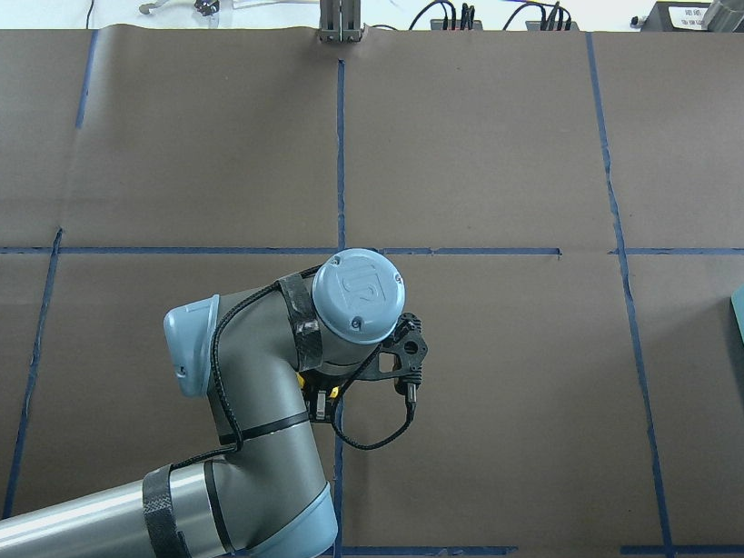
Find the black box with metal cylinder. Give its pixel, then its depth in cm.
(687, 15), 109.9 cm
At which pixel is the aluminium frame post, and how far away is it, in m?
(339, 21), 0.992 m
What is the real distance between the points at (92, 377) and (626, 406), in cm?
69.4
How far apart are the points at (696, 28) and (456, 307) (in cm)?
66.6
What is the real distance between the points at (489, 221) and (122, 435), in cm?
57.9
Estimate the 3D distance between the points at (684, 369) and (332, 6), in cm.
73.0
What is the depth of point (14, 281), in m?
0.88
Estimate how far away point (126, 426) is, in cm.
80.6
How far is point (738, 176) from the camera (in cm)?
94.6
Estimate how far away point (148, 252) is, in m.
0.90
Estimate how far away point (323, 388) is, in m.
0.68
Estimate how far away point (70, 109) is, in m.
0.98
